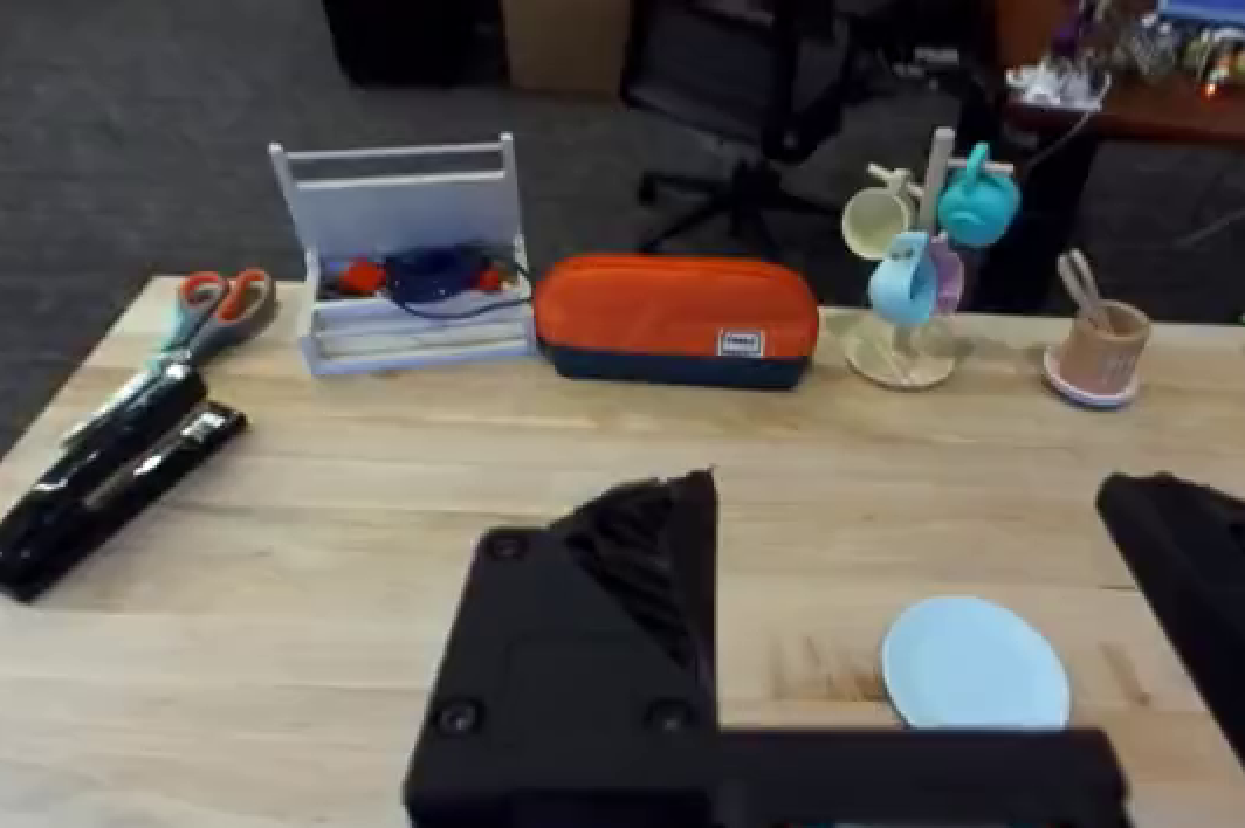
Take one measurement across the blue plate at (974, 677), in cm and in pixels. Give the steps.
Physical size ≈ 11.2 cm
Opposite edges: (883, 663), (1058, 663)
Size in the image = 1058 - 883 = 175 px
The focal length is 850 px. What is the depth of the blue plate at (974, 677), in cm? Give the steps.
Depth = focal length * physical size / size in the image = 850 * 11.2 / 175 = 54.4 cm
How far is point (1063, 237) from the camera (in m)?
1.667
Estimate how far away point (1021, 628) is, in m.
0.557
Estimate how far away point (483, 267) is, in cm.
73.7
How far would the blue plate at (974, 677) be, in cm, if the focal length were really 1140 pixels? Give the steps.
Depth = focal length * physical size / size in the image = 1140 * 11.2 / 175 = 73.0 cm
